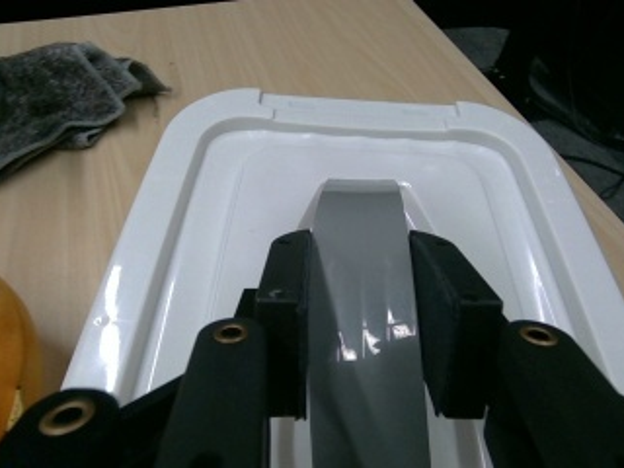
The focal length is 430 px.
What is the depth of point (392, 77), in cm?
44.6
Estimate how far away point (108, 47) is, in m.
0.44
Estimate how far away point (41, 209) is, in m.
0.31
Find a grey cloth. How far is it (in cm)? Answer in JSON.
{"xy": [69, 84], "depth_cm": 34.7}
